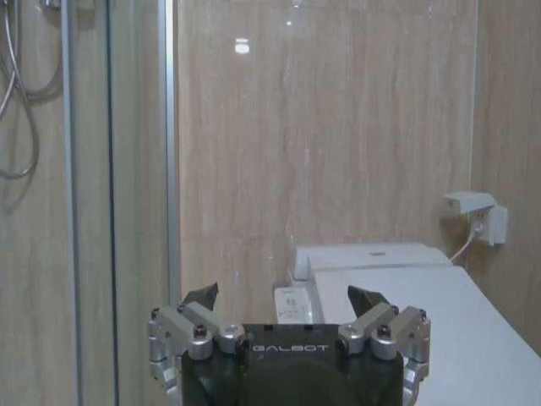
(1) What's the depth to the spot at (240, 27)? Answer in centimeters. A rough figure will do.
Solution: The depth is 91 centimeters.
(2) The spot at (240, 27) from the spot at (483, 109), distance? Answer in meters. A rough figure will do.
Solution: That's roughly 0.89 meters.
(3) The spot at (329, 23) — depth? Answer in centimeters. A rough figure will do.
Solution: That's 94 centimeters.
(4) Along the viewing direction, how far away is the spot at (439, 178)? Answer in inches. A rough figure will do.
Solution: Depth: 38 inches.
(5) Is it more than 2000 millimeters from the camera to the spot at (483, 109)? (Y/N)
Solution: N
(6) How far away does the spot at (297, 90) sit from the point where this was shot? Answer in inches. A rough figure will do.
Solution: Roughly 37 inches from the viewpoint.
